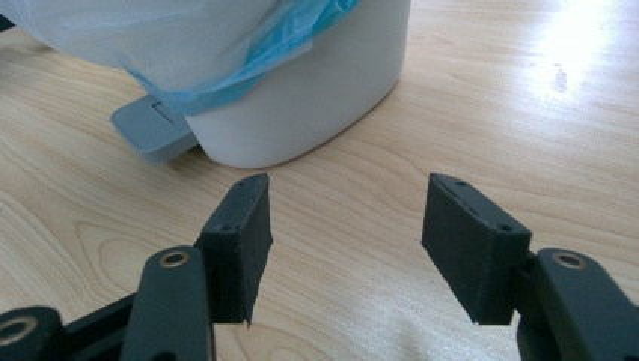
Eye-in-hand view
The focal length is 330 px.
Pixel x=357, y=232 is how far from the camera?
0.169m or so.
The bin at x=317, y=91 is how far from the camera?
0.182m or so.
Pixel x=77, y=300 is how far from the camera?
0.163m or so.
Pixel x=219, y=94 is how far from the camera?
0.153m or so.
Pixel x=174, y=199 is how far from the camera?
0.201m or so.
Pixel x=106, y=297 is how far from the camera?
0.162m or so.
